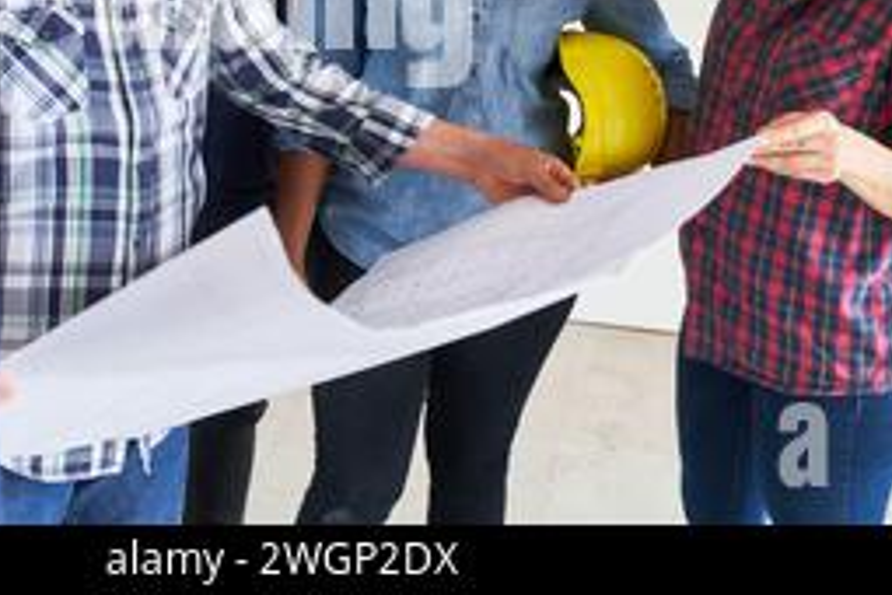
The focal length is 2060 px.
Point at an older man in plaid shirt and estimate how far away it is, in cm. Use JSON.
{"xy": [99, 36], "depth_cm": 243.1}
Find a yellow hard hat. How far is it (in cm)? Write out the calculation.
Pixel: (610, 103)
Opposite edges: (596, 33), (624, 173)
Size in the image = sqrt((624 - 596)^2 + (173 - 33)^2) = 143 px
Actual size: about 18.8 cm
Depth = focal length * actual size / size in the image = 2060 * 18.8 / 143 = 270.8 cm
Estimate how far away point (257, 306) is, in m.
2.098
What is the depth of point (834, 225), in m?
2.538
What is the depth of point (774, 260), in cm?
258.2
